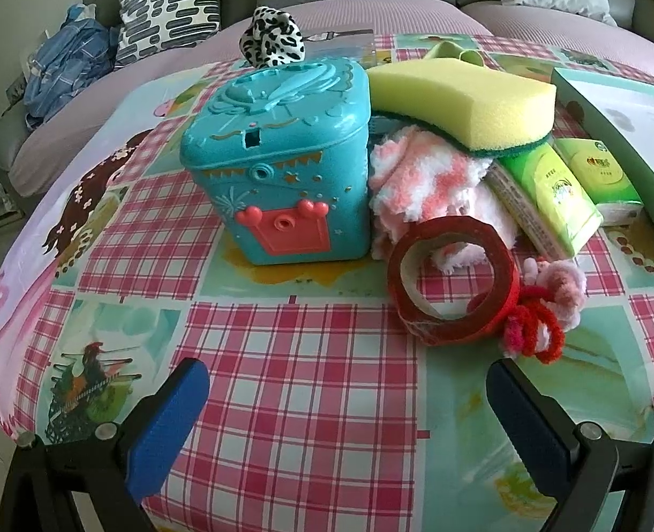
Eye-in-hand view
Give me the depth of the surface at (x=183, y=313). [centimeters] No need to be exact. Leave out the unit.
18
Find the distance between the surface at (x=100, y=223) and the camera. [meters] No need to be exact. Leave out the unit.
0.25
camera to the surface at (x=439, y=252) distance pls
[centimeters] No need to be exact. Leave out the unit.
14
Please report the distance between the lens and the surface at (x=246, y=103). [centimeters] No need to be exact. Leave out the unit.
12
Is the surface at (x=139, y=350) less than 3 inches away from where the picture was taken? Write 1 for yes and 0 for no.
0
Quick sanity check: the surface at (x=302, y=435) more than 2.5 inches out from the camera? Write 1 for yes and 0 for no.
1
